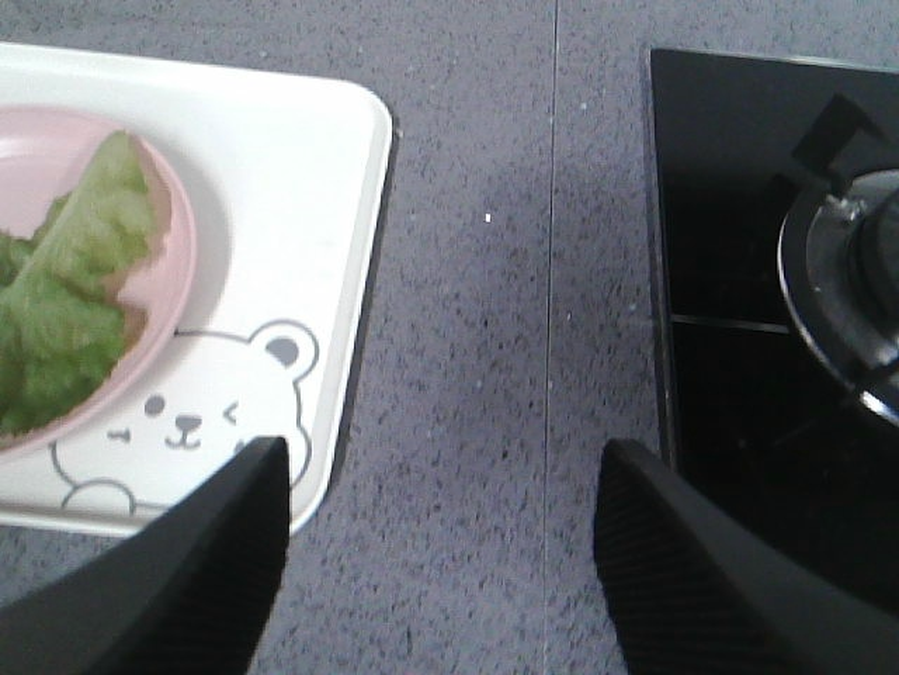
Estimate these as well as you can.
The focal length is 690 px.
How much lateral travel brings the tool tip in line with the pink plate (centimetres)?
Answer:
left by 20.9 cm
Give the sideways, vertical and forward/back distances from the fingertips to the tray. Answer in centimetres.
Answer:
left by 9.3 cm, up by 1.3 cm and forward by 30.1 cm
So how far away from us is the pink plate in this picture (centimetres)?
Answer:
37.2 cm
